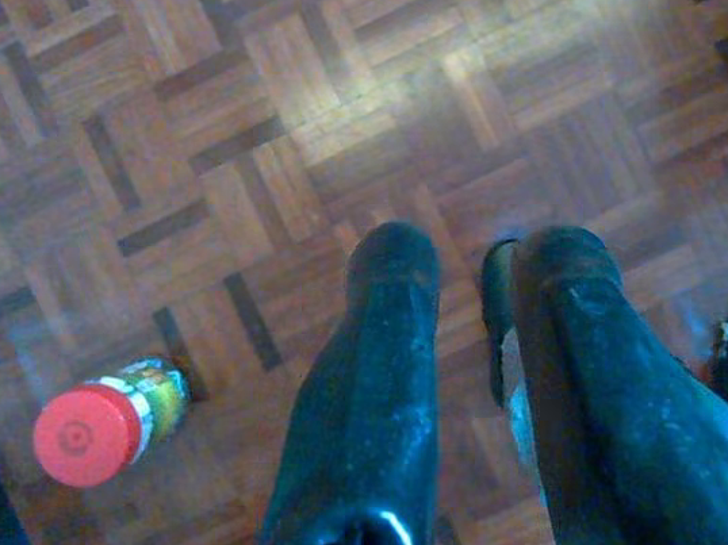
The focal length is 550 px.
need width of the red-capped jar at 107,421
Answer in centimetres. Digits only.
10
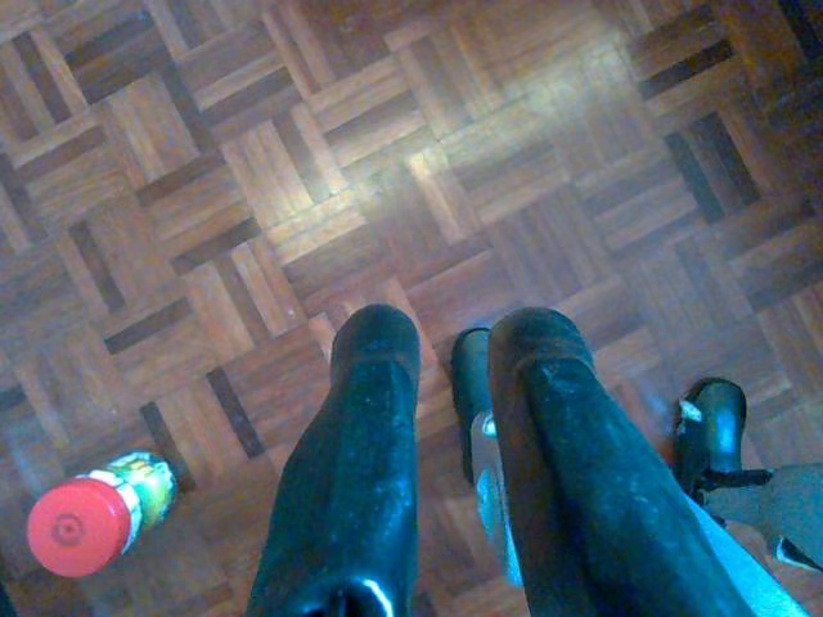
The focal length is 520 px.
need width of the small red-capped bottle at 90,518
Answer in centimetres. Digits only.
10
